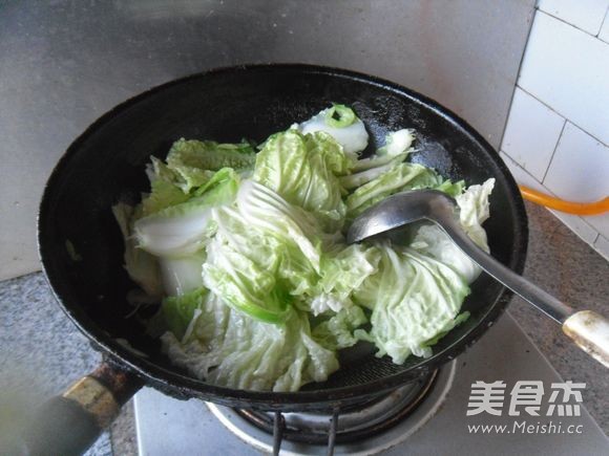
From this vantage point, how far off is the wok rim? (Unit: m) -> 0.496 m
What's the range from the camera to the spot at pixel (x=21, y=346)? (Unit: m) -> 0.733 m
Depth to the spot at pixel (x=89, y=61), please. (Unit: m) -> 0.701 m
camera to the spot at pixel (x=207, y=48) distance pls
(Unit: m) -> 0.725 m
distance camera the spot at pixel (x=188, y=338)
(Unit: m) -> 0.590 m
